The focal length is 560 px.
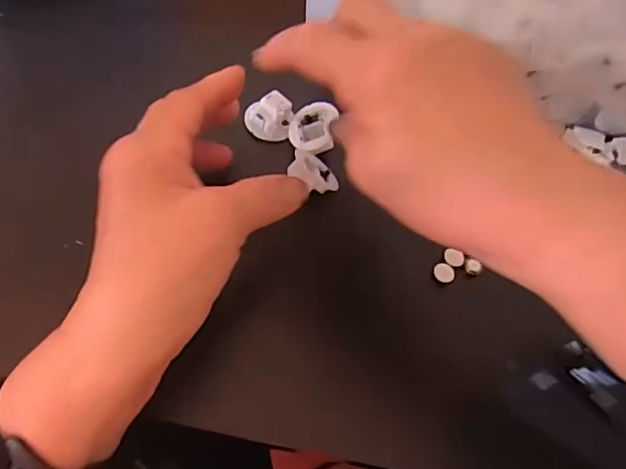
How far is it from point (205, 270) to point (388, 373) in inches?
7.56

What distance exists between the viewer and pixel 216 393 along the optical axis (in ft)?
1.141

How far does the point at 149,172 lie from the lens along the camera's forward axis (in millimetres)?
220

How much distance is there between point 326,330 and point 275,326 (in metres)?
0.035

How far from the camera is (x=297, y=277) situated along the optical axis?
1.272 ft

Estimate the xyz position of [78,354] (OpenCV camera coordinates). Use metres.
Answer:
(-0.090, 0.046, 0.206)

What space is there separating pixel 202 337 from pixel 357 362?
10.4cm

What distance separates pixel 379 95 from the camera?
20.9cm

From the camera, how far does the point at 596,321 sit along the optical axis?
0.201 meters

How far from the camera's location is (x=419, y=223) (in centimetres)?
22.3

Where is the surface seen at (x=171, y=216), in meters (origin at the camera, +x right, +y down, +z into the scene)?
(-0.056, -0.007, 0.215)

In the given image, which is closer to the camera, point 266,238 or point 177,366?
point 177,366

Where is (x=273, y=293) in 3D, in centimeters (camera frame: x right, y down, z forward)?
(-2.8, 4.0, 38.3)

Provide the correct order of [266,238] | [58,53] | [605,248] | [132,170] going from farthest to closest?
[58,53]
[266,238]
[132,170]
[605,248]

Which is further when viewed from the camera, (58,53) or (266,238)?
(58,53)

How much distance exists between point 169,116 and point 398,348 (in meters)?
0.222

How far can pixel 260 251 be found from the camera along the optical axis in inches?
15.15

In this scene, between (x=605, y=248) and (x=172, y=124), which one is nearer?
(x=605, y=248)

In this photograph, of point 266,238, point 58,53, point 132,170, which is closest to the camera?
point 132,170

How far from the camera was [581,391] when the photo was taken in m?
0.240

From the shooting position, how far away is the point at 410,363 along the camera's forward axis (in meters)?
0.373

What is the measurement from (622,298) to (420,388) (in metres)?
0.190

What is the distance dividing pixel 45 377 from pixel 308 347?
20.0cm
